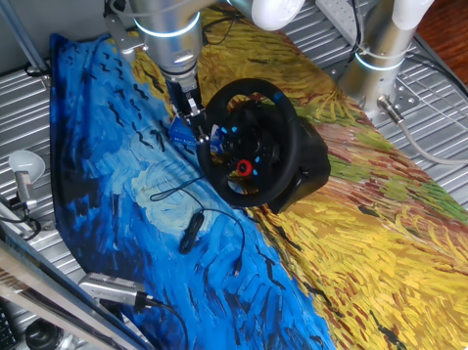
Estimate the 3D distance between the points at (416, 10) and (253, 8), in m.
0.451
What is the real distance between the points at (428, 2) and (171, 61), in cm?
54.3
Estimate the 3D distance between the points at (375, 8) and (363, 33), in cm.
7.2
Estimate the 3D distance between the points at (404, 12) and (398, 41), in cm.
9.6
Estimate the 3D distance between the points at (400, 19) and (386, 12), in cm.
3.4
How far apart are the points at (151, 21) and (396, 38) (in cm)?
56.7
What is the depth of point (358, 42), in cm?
106.2
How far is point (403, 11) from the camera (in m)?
0.901
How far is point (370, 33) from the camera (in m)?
1.005
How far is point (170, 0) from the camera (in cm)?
62.0
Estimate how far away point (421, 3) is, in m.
0.900
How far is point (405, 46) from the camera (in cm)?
102.4
